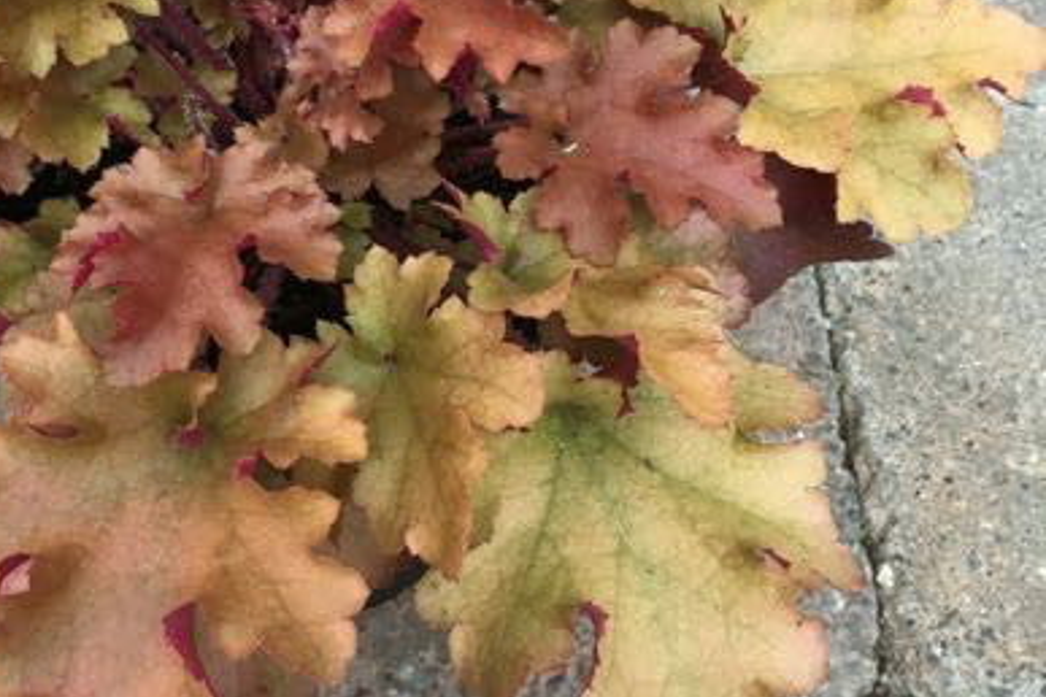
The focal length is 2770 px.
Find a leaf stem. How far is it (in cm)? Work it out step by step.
Location: (190, 79)
Opposite edges: (136, 25), (236, 128)
Size in pixels = √((236 − 136)² + (128 − 25)²) = 144 px
Actual size ≈ 2.8 cm
Depth = focal length × actual size / size in pixels = 2770 × 2.8 / 144 = 53.9 cm
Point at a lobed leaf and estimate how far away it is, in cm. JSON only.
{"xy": [658, 582], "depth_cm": 50.5}
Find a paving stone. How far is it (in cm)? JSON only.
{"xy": [422, 655], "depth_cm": 60.7}
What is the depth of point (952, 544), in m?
0.625
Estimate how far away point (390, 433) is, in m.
0.488
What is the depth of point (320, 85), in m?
0.515
